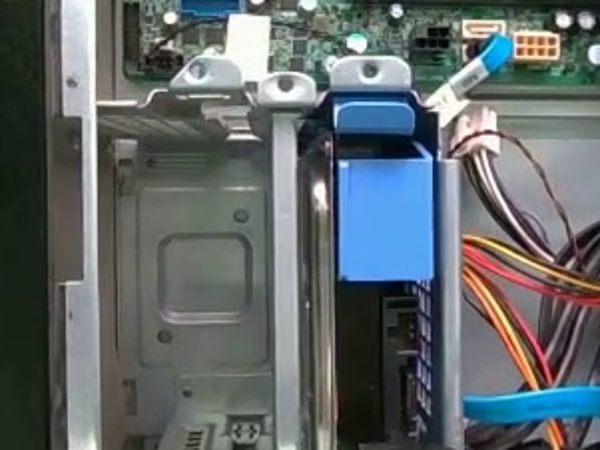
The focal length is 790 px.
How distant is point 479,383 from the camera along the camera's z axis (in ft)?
1.060

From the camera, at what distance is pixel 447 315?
0.585 feet

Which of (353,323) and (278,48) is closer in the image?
(353,323)

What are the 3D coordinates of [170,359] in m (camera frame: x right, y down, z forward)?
(-0.051, 0.053, 0.322)

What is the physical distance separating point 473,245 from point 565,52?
9.5cm

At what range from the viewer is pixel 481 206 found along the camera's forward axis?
31.8cm

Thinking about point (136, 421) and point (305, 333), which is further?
point (136, 421)

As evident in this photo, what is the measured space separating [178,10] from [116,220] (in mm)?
86

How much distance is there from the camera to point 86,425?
0.158 m

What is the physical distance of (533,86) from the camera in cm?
31.0

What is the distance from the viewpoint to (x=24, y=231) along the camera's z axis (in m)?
0.149

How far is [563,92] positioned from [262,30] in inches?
5.46

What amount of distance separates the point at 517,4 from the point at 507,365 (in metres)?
0.146

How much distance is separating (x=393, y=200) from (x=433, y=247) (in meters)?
0.018

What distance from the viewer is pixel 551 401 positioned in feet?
0.706

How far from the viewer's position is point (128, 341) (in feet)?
1.051

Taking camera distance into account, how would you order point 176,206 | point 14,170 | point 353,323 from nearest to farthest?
1. point 14,170
2. point 353,323
3. point 176,206

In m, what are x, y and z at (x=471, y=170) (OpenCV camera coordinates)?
(0.067, -0.022, 0.304)

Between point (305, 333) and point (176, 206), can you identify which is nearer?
point (305, 333)

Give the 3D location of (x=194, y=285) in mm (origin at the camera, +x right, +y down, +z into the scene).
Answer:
(-42, 24, 321)

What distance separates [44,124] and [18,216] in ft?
0.058

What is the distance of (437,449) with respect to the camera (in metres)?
0.149

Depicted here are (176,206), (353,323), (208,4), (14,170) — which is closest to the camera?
(14,170)
